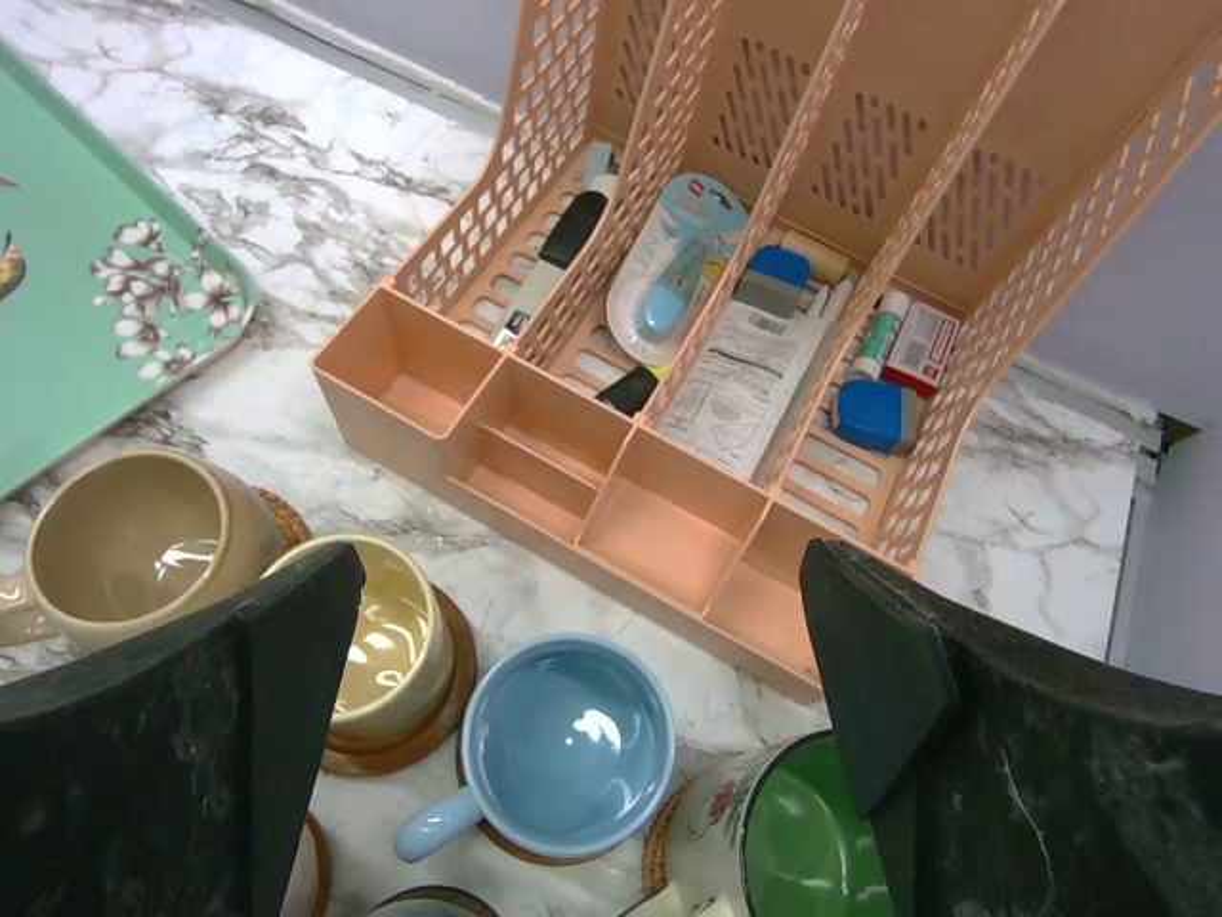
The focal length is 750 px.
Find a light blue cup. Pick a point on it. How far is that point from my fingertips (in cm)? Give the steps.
Where the fingertips would meet: pixel (580, 554), depth ≈ 14.9 cm
Light blue cup: pixel (569, 725), depth ≈ 39.9 cm
Ahead = object depth - fingertip depth = 39.9 - 14.9 = 25.0 cm
Right of the fingertips ≈ -1.7 cm
Down from the fingertips ≈ 12.1 cm
Total distance = √(ahead² + right² + down²) = √(25.0² + (-1.7)² + 12.1²) = 27.8 cm
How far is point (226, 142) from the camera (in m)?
0.556
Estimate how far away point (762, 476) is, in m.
0.468
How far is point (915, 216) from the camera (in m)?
0.421
